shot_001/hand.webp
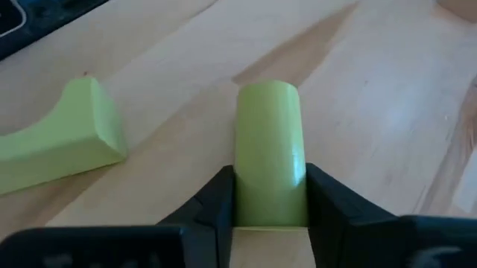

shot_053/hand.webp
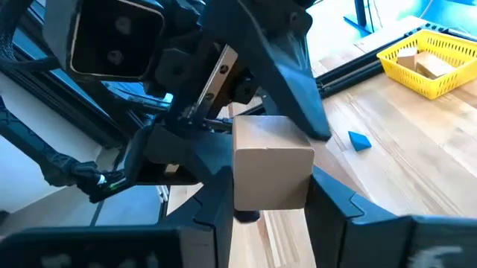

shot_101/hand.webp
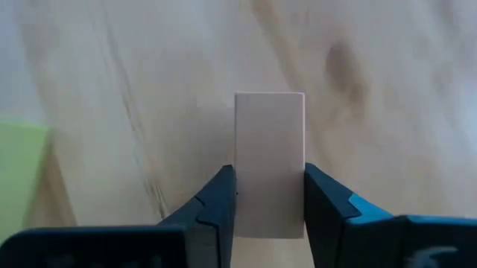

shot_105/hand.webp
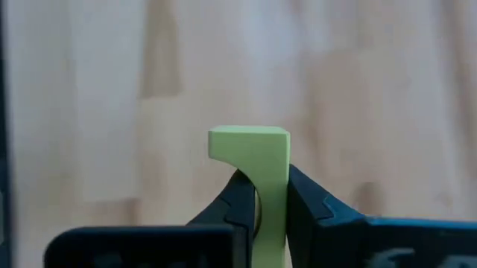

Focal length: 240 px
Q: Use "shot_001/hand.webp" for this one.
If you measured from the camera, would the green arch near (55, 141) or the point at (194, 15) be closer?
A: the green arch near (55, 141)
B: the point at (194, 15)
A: A
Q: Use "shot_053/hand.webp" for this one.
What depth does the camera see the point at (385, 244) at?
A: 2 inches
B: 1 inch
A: A
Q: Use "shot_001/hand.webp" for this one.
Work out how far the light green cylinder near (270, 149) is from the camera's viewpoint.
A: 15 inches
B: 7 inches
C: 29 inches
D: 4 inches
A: D
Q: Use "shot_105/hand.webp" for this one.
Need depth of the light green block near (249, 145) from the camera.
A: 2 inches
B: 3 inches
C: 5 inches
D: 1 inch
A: B
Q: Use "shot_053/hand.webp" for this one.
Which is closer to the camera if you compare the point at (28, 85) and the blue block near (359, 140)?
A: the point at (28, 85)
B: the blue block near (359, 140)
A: B
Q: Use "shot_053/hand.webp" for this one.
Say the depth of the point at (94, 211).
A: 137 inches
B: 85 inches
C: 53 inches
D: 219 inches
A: B
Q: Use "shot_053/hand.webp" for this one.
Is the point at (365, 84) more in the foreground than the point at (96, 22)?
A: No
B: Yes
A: A
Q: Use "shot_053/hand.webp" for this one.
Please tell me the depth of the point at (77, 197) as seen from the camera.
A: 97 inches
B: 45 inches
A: A
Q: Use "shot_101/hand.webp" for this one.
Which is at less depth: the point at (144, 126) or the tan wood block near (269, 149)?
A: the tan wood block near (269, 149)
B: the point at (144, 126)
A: A
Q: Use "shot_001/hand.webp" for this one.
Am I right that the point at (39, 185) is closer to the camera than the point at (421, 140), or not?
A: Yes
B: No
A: A
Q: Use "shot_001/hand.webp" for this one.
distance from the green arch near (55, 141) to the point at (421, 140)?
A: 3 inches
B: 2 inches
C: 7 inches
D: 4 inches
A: C
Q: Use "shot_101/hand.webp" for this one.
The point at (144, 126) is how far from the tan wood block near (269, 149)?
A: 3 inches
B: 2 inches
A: A
